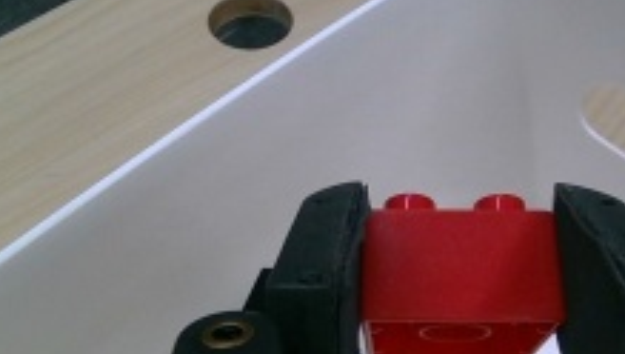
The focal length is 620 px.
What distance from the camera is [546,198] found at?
0.254 m

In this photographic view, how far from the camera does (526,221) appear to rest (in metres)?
0.093

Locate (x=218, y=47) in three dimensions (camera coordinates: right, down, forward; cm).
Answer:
(-5.2, -7.4, 37.0)

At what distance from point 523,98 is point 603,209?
15.4 cm

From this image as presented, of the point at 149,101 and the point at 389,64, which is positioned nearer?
the point at 389,64

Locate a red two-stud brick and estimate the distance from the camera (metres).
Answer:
(460, 278), 0.089 metres

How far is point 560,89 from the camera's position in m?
0.215

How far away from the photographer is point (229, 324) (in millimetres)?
72

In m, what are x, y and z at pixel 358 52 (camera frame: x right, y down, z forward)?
(0.013, -0.034, 0.174)

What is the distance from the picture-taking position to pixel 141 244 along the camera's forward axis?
152 millimetres

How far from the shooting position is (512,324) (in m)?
0.087

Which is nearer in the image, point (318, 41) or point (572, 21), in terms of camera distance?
point (318, 41)

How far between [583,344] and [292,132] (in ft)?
0.354

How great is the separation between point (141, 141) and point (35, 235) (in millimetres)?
208

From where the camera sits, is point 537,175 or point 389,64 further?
point 537,175

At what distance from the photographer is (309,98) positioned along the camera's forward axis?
0.555 feet

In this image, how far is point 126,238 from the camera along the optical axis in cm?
14.7

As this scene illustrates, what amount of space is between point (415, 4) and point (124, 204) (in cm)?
9.7
